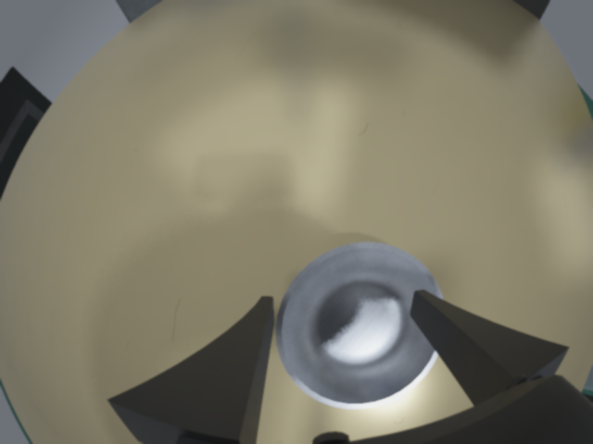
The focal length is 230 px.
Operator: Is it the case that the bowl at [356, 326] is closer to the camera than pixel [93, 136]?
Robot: Yes
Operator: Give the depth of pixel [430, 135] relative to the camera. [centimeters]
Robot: 14.9 centimeters
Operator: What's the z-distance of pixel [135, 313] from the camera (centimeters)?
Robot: 13.1 centimeters
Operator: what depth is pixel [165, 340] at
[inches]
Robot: 4.9 inches
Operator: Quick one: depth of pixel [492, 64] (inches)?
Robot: 6.9 inches
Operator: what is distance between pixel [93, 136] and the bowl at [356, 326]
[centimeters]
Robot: 33.0 centimeters
